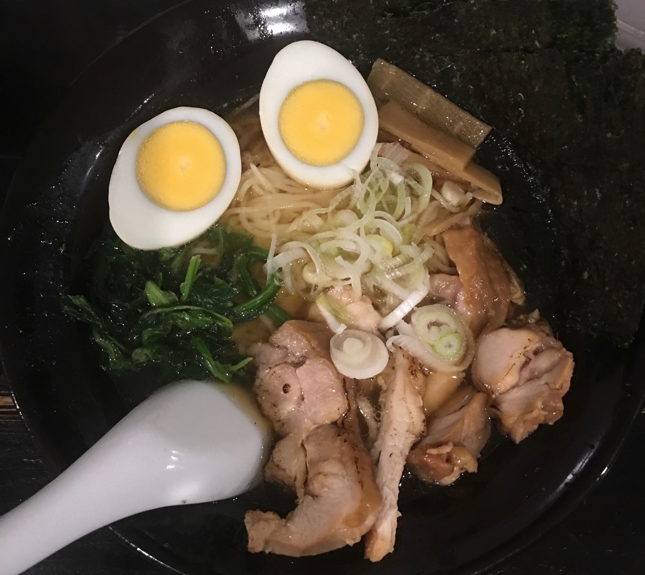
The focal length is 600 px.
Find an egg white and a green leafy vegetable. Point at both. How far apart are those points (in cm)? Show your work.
Egg white: at (306, 71), depth ≈ 22.2 cm
Green leafy vegetable: at (174, 306), depth ≈ 21.3 cm
Offset across the image ≈ 9.8 cm
Depth offset = 22.2 - 21.3 = 0.9 cm
Distance = sqrt(offset across the image^2 + depth offset^2) = sqrt(9.8^2 + 0.9^2) = 9.8 cm
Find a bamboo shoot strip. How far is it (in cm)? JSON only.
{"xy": [425, 103], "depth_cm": 23.5}
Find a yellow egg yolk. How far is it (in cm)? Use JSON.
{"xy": [180, 166], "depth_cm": 21.4}
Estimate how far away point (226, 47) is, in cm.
22.6
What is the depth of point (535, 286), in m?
0.228
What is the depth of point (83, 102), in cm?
20.9
